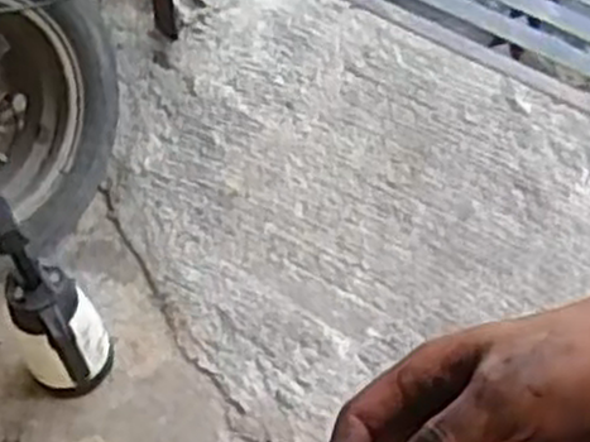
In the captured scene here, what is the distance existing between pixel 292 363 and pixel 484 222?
1.228 ft

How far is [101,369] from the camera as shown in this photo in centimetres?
154.0

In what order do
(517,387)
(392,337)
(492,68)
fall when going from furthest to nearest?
1. (492,68)
2. (392,337)
3. (517,387)

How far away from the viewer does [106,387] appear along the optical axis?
5.049ft

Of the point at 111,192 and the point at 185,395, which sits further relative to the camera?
the point at 111,192

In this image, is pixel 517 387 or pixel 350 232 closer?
pixel 517 387

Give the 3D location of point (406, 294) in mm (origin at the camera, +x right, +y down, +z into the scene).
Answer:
(173, 114, 1539)

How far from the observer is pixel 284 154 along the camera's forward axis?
1642 mm

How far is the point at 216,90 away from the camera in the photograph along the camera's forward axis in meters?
1.720

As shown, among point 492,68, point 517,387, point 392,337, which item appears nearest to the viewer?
point 517,387

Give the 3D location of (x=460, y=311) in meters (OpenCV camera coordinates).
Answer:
(0.255, 0.138, 1.531)

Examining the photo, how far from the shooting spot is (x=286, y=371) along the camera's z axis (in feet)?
5.009

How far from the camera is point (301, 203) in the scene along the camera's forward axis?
1.609m

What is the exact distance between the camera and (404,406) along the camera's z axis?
0.432 meters

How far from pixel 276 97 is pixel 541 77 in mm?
452

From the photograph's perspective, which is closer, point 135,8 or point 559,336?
point 559,336

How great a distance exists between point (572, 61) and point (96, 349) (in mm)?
941

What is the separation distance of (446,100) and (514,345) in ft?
4.213

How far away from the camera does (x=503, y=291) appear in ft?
4.987

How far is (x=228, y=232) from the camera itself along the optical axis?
5.339 ft

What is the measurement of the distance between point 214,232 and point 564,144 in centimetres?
59.1

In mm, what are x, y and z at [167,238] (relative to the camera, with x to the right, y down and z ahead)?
(-217, 28, 1660)

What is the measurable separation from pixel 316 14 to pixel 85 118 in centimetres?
45.2
